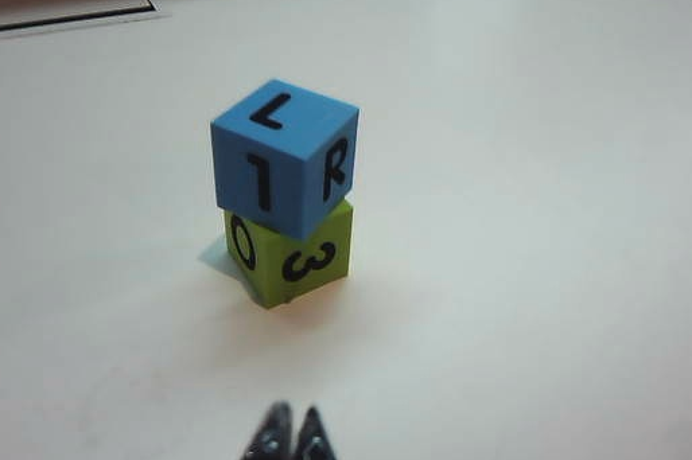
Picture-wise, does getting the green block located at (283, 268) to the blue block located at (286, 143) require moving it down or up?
up
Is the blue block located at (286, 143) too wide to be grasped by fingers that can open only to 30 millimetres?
yes
